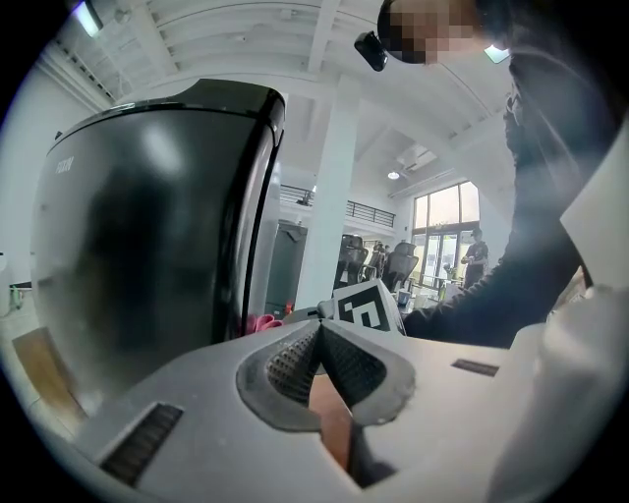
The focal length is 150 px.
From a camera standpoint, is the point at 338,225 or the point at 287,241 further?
the point at 287,241

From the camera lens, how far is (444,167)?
13.367 ft

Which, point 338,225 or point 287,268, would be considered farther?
point 287,268

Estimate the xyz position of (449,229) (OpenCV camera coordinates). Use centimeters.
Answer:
(500.8, -70.9, 455.3)

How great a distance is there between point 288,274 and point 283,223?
484 mm

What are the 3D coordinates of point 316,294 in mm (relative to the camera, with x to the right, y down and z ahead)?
(-7, 313, 976)

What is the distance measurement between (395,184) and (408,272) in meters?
6.321

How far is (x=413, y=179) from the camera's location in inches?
217.09

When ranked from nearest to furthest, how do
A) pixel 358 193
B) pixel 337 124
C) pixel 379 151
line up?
pixel 337 124
pixel 379 151
pixel 358 193

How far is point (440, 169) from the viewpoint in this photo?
4.245 metres

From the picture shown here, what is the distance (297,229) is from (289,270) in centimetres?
39.6

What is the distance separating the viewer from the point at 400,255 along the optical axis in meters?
1.779

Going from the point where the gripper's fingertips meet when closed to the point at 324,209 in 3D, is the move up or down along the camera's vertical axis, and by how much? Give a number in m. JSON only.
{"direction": "up", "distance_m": 0.307}

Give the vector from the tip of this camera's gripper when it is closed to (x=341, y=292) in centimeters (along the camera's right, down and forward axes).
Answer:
(2.1, 0.2, 6.9)

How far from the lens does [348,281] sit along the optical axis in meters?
2.236

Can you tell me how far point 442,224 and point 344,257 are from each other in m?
5.393

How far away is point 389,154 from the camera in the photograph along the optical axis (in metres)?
4.993

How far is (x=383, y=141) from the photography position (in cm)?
448.5

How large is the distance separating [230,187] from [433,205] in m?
7.480

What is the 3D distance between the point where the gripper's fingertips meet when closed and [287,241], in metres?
1.300

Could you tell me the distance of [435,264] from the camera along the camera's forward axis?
4952mm

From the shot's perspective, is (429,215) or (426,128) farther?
(429,215)

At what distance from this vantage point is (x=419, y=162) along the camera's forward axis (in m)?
4.829

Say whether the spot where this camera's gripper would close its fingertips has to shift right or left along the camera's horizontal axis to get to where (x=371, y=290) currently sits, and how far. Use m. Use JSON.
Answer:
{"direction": "right", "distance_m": 0.051}

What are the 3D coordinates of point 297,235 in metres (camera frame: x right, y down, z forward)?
(-0.195, -0.120, 1.383)

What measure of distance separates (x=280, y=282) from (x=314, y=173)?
6.462 m

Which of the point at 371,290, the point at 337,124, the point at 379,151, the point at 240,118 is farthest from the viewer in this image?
the point at 379,151
